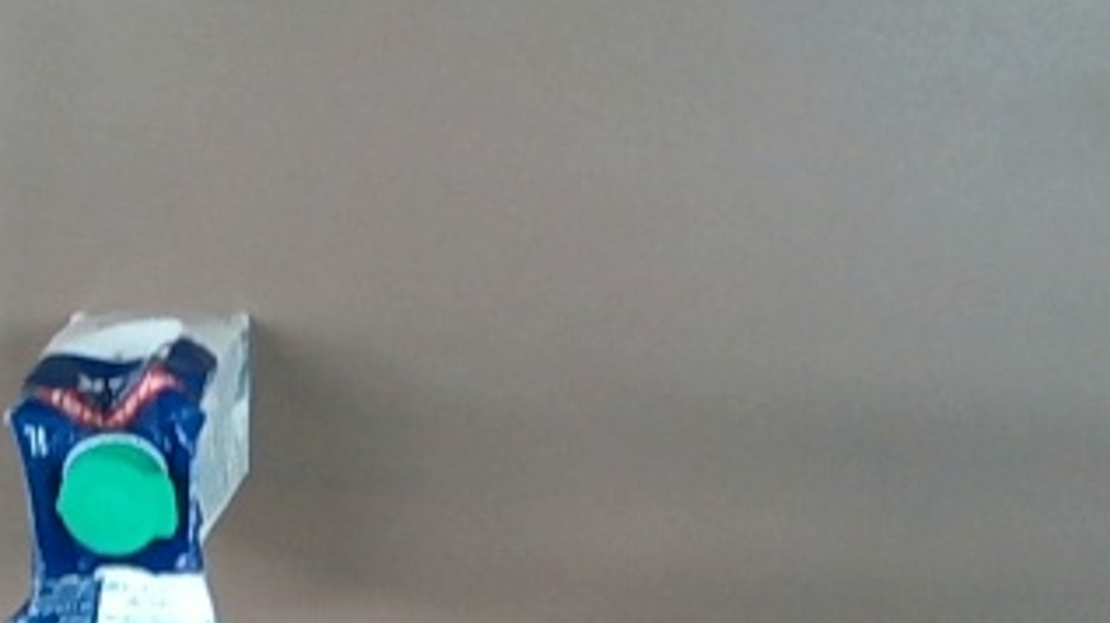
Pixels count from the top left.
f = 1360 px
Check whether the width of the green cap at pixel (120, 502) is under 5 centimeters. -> Yes.
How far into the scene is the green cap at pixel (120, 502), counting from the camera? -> Roughly 39.8 centimeters.
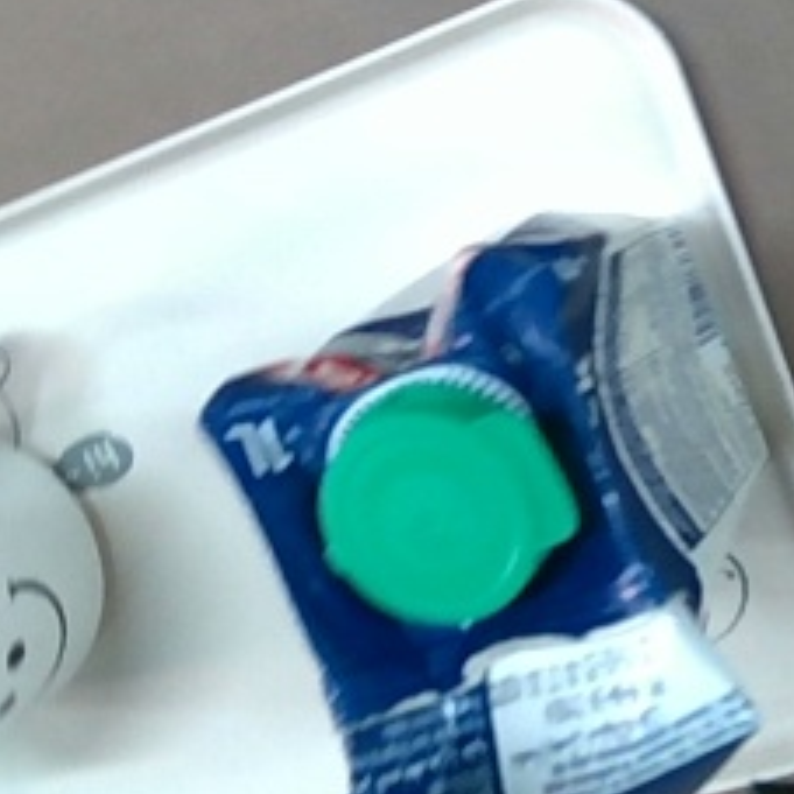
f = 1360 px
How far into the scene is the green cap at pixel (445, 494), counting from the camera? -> Roughly 17.7 centimeters.
